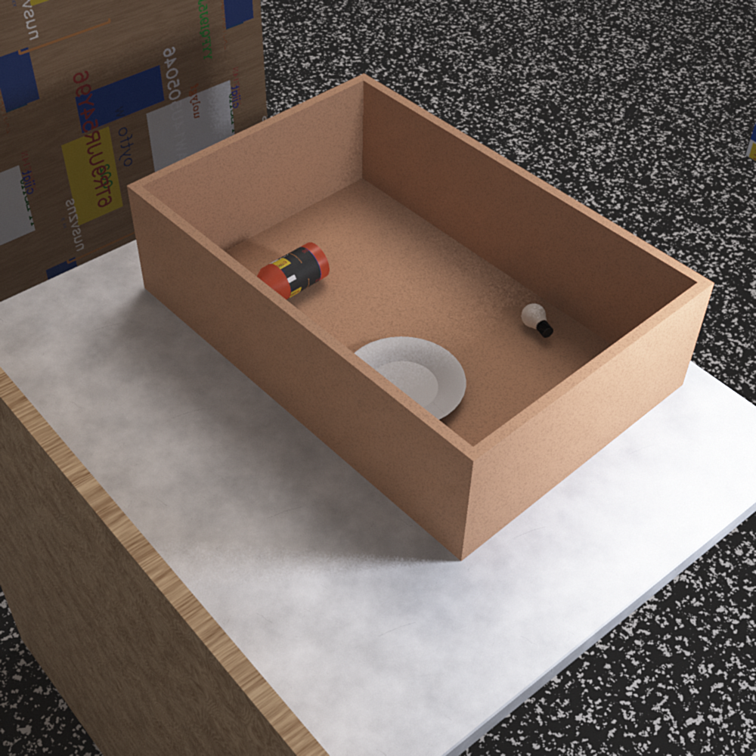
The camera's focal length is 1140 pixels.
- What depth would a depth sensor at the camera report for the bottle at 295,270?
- 4.9 ft
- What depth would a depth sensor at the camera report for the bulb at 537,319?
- 4.8 ft
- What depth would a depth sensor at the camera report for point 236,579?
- 4.0 ft
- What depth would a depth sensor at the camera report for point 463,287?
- 5.1 ft
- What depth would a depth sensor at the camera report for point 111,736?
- 5.5 ft
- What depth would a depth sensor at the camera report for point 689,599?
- 6.8 ft
